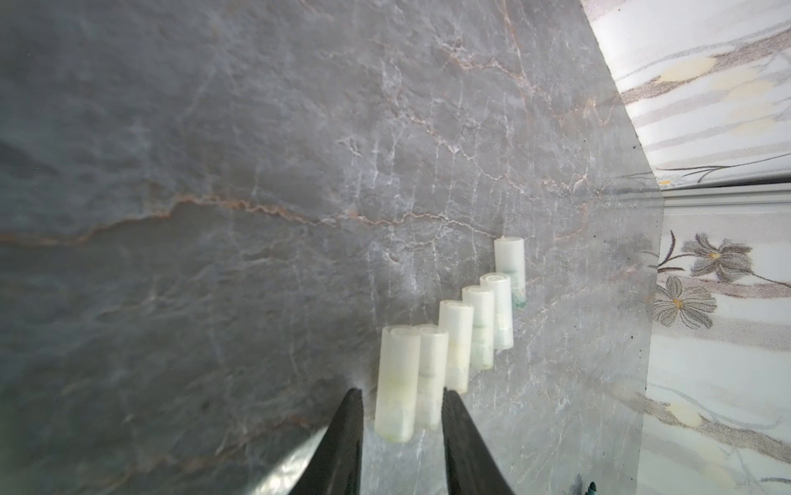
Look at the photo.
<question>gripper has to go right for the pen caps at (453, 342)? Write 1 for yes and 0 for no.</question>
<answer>1</answer>
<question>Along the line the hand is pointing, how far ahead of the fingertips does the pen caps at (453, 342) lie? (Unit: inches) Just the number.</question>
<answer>1.1</answer>
